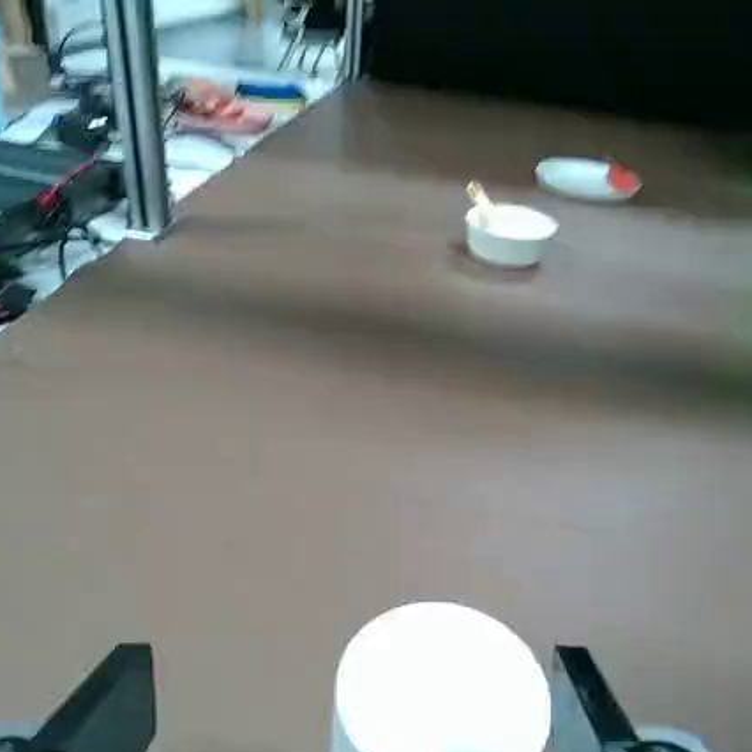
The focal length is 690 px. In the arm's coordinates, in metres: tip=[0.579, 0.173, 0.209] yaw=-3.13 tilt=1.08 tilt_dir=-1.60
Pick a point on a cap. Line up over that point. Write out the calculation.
Cap: pixel (442, 706)
Where the gripper would land: (352, 726)
Gap right in the image ≈ 0.023 m
Gap up in the image ≈ 0.006 m
Image right, in the arm's axes = (cos(yaw), sin(yaw)) = (cos(-3.13), sin(-3.13)) = (-1.000, -0.012)
Image up, in the arm's axes = (-sin(yaw), cos(yaw)) = (0.012, -1.000)
Move = gap right · image right + gap up · image up = 0.023 · (-1.000, -0.012) + 0.006 · (0.012, -1.000) = (-0.023, -0.006) m
New position = tip + move = (0.579, 0.173) + (-0.023, -0.006) = (0.556, 0.167) m
Distance to move = √((-0.023)² + (-0.006)²) = 0.024 m
Already lined up (within 0.02 m)? 0.024 ≥ 0.02, so no
